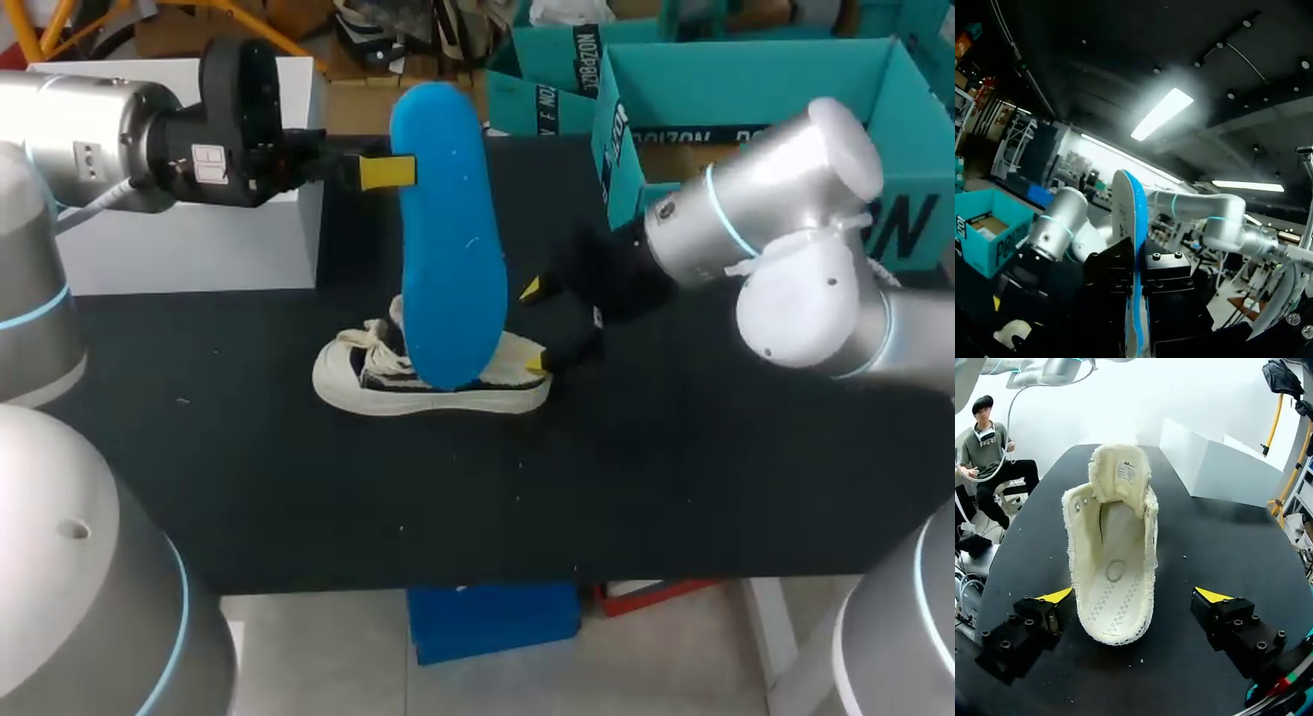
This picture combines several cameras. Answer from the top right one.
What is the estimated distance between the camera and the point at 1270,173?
109.92 inches

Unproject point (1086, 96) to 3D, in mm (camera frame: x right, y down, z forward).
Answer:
(-1128, -1965, 3275)

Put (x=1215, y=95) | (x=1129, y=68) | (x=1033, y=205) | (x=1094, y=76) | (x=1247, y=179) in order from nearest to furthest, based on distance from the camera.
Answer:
(x=1033, y=205)
(x=1215, y=95)
(x=1129, y=68)
(x=1094, y=76)
(x=1247, y=179)

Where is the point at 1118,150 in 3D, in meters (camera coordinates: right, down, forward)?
(-0.489, -0.877, 4.762)

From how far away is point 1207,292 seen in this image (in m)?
1.593

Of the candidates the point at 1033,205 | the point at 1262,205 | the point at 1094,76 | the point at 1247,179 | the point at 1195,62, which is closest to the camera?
the point at 1033,205

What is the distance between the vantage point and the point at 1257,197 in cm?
392.2

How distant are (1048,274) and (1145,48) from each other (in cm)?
250.7

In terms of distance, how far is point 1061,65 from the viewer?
2.325 m

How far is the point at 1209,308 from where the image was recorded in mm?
1565

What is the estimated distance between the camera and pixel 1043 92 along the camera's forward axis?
3.442 meters

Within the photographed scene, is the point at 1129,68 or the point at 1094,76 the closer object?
the point at 1129,68

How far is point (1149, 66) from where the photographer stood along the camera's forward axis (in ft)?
6.319

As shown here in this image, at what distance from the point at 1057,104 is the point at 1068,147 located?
4.796 ft

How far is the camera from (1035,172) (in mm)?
1576

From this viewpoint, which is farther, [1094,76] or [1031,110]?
[1031,110]

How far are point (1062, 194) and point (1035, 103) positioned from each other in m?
4.843

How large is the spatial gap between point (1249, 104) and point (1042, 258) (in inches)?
98.60

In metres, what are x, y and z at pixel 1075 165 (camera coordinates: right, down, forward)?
(-1.863, -0.446, 4.785)

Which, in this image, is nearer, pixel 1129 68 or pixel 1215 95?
pixel 1215 95

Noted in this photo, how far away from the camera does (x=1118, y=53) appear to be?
1.848m

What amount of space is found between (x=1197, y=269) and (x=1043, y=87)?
510.2 centimetres

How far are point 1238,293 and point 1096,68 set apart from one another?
5.426 metres
